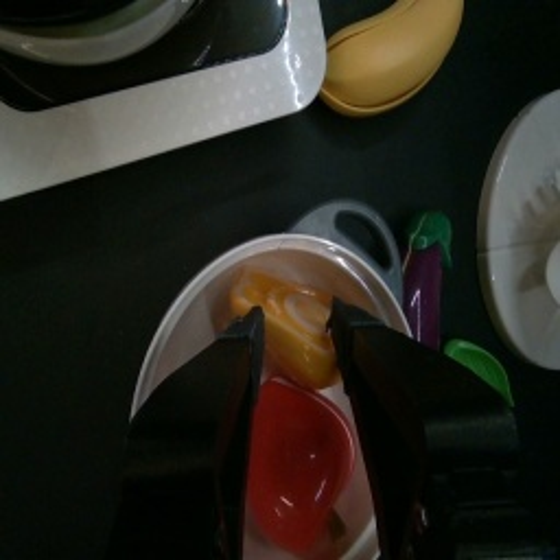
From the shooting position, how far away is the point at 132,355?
0.17 meters

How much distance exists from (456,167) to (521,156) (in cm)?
4.2

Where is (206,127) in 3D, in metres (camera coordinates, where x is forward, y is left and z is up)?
(0.141, 0.031, 0.046)

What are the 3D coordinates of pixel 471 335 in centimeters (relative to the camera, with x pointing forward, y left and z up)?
(22.6, -12.6, -2.9)

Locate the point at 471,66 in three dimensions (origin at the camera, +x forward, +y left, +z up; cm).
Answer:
(22.1, -12.3, 10.3)

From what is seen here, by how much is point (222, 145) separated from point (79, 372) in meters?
0.11

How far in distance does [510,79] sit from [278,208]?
17.6 cm

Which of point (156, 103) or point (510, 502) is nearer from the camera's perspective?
point (510, 502)

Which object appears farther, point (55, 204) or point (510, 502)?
point (55, 204)

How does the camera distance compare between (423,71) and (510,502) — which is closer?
(510,502)

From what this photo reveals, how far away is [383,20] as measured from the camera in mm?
175

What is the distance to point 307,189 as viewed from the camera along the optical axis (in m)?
0.19

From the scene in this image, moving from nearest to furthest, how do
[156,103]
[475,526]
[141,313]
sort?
[475,526] → [156,103] → [141,313]

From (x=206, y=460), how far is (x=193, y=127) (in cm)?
10.3

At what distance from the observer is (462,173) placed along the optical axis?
22.0 centimetres

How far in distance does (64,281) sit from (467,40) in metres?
0.26

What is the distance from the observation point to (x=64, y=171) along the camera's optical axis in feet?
0.42

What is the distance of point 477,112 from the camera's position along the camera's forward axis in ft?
0.73

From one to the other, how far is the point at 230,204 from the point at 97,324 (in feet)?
0.26

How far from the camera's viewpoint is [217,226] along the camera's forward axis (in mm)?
181

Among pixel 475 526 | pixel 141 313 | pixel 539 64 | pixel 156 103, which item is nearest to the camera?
pixel 475 526

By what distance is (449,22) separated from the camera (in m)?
0.18

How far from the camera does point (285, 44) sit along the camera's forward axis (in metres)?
0.15
